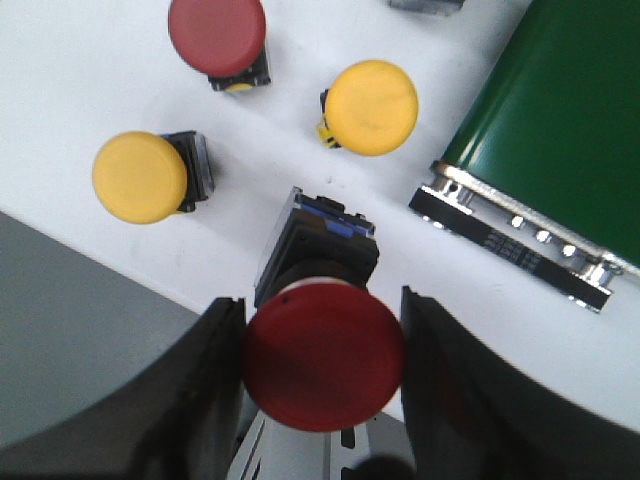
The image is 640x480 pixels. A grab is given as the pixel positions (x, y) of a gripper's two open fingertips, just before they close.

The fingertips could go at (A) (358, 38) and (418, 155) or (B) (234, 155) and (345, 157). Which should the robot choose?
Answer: A

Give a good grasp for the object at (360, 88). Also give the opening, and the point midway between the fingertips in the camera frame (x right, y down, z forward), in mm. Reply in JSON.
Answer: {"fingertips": [[340, 48], [389, 172]], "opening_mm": 62, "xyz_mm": [21, -50, 232]}

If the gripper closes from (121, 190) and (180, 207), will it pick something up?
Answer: No

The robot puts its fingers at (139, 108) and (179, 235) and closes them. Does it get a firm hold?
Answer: Yes

